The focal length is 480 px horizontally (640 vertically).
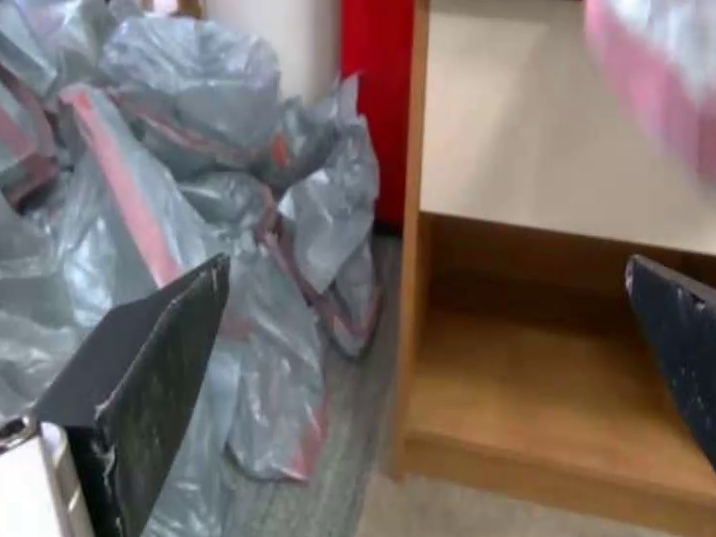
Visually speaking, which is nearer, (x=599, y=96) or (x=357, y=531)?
(x=599, y=96)

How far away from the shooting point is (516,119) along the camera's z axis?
0.386 m

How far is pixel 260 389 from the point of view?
2.078 feet

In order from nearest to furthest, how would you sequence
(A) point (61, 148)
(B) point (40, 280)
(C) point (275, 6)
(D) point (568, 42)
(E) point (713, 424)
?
(E) point (713, 424) < (D) point (568, 42) < (B) point (40, 280) < (A) point (61, 148) < (C) point (275, 6)

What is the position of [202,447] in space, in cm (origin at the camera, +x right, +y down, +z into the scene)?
(-15.7, 13.6, 49.7)

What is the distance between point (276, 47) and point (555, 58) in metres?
0.757

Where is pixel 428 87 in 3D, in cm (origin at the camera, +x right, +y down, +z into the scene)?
(5.9, -11.3, 39.4)

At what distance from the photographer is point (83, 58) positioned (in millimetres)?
778

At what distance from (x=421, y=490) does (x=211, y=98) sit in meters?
0.500

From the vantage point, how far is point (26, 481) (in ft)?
0.216

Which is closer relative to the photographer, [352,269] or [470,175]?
[470,175]

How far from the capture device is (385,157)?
912 mm

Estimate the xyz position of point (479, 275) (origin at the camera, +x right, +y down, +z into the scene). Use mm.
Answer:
(200, 9, 776)

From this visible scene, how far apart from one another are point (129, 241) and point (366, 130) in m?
0.400

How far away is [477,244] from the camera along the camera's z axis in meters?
0.770

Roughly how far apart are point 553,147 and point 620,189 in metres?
0.063

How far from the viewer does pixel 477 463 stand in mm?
566

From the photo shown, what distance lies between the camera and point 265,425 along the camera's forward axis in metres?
0.609

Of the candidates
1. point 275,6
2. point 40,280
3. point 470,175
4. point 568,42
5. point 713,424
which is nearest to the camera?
point 713,424

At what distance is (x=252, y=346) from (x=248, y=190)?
0.228 meters

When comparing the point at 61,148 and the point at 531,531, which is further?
the point at 61,148

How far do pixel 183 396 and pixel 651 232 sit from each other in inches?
16.41

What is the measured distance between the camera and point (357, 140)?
2.666 feet
